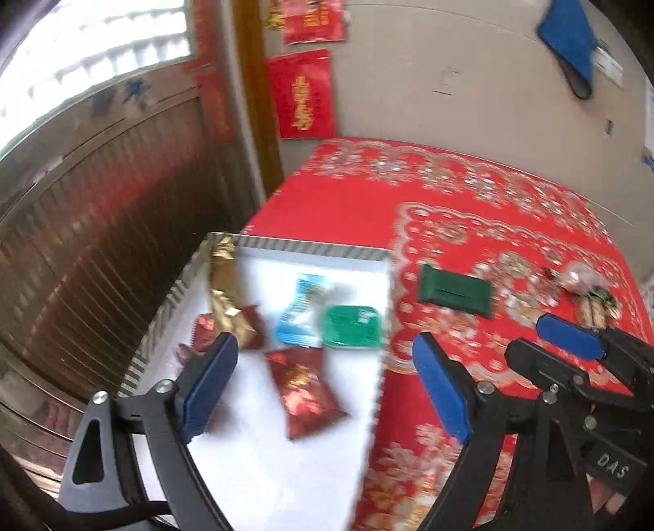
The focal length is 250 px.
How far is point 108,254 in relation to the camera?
311 millimetres

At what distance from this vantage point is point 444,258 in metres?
0.295

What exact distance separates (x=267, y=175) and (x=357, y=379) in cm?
65.5

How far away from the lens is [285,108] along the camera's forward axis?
592 mm

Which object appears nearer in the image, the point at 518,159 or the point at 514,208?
the point at 514,208

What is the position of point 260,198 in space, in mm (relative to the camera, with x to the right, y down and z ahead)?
(-195, -218, 734)

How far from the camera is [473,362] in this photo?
0.202m

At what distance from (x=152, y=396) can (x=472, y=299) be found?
0.284m

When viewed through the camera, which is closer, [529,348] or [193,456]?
[529,348]

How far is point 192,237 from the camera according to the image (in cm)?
52.0

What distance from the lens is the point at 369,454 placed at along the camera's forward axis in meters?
0.159

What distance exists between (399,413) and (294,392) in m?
0.090

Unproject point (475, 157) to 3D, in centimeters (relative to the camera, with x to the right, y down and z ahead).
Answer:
(40.1, -29.7, 52.7)

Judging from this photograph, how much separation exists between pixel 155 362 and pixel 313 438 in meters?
0.176

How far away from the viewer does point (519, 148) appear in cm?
46.0

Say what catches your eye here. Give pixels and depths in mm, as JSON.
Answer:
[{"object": "blue-white sachet", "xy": [301, 311], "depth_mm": 226}, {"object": "green pack", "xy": [352, 327], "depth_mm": 221}, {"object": "dark green packet", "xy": [454, 295], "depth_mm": 246}, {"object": "white box", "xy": [286, 253], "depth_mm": 289}, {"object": "red packet", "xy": [305, 390], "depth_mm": 181}]

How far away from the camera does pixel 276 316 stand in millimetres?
251

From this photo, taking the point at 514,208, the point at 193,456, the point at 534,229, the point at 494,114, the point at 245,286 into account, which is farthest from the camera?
the point at 494,114
